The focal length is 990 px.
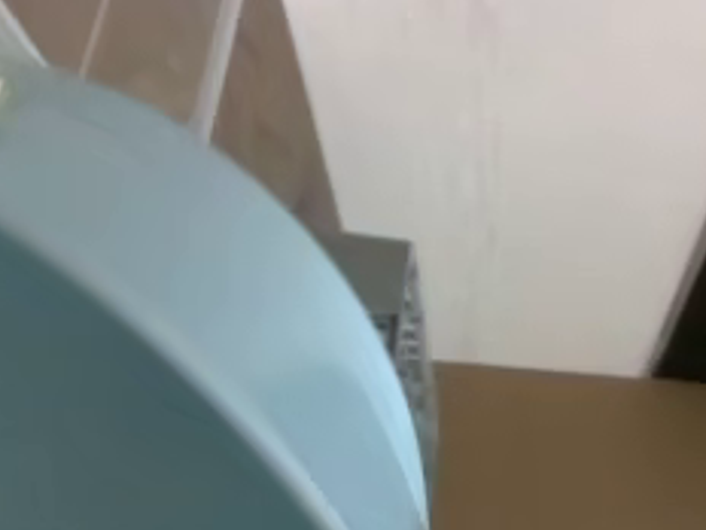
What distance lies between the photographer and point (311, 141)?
847 mm

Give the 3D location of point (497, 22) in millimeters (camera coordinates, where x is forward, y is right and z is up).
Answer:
(709, 105, 174)

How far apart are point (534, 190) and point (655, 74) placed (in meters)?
0.192

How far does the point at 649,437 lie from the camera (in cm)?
125.2

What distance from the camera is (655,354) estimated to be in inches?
47.67

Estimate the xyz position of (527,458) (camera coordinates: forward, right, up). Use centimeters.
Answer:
(125.9, 22.7, -24.9)

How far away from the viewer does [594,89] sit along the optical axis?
0.762 metres

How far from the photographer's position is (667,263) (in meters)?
0.995

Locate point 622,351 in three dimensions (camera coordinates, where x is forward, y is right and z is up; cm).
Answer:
(121.0, 33.6, -10.8)

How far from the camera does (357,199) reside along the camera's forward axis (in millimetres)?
965

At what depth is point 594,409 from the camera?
1.279 metres

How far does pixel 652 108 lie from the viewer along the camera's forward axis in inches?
30.39

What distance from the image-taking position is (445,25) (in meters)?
0.721

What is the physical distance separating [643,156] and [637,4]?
0.623 feet

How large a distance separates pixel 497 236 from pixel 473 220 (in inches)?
1.41
